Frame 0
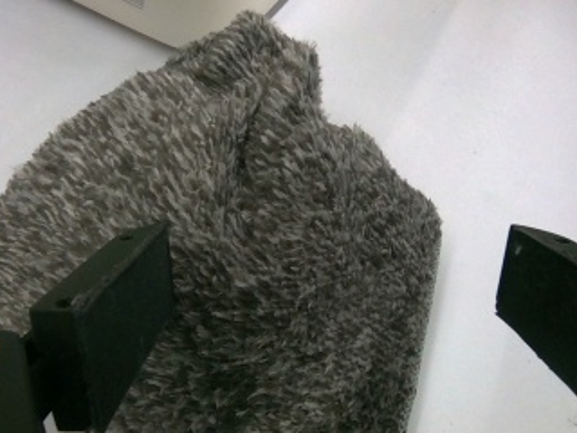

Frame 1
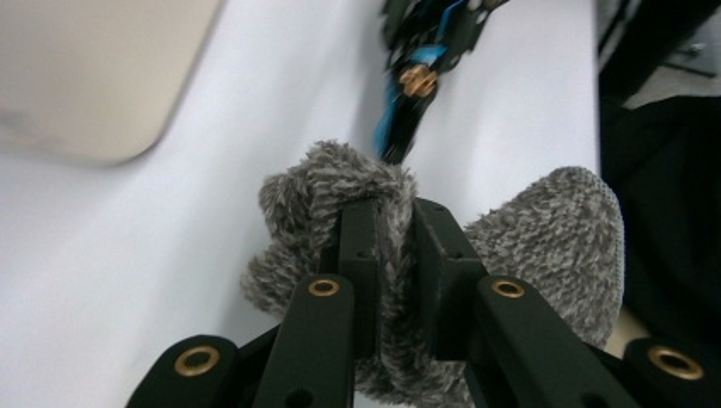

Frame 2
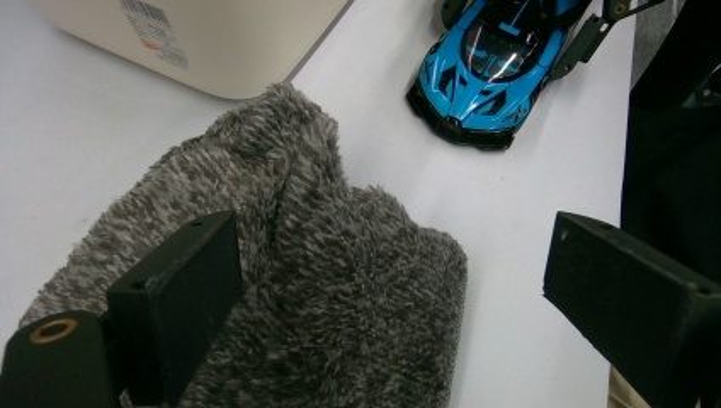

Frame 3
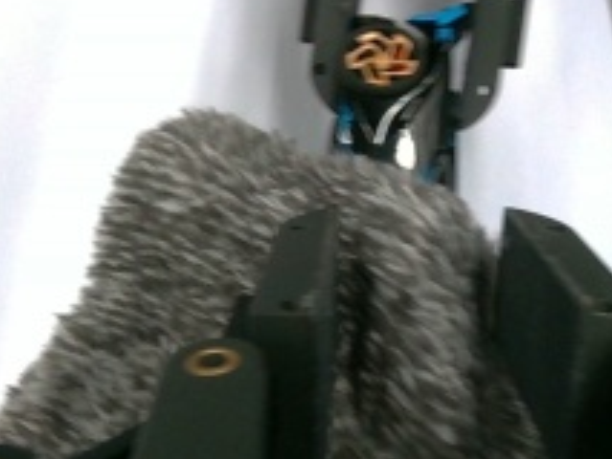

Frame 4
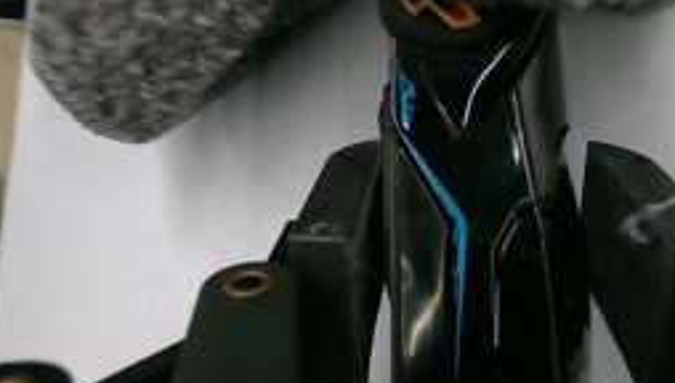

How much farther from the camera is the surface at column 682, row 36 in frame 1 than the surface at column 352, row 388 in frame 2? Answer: 0.316 m
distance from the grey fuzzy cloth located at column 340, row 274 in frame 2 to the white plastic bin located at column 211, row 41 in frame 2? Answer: about 0.125 m
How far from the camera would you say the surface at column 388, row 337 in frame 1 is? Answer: about 0.093 m
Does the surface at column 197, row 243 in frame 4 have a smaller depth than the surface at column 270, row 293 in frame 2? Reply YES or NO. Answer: NO
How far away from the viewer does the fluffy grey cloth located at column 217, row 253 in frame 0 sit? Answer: about 0.101 m
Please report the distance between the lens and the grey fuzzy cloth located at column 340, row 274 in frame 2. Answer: about 0.108 m
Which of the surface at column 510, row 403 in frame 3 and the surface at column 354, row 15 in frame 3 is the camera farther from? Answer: the surface at column 354, row 15 in frame 3
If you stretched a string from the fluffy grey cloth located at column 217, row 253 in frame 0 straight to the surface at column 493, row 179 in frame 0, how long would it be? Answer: about 0.154 m
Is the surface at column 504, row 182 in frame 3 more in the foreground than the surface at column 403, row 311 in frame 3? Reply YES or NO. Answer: NO
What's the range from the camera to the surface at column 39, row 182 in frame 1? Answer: about 0.227 m
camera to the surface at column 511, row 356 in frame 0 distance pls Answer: about 0.155 m
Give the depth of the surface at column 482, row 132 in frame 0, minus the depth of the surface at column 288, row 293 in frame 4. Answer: 0.139 m
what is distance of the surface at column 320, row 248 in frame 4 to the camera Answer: about 0.070 m
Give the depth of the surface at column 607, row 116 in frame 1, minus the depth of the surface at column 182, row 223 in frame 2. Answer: 0.278 m
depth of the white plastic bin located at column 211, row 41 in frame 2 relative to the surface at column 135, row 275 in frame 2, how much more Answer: about 0.103 m
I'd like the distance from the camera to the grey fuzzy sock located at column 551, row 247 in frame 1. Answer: about 0.118 m
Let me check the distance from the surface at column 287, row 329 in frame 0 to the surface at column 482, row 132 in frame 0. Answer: about 0.164 m
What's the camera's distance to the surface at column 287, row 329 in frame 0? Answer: about 0.102 m
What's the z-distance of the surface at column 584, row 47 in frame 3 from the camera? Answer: about 0.227 m
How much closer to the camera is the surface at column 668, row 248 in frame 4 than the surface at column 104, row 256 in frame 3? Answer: 0.096 m
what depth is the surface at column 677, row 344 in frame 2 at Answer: about 0.061 m
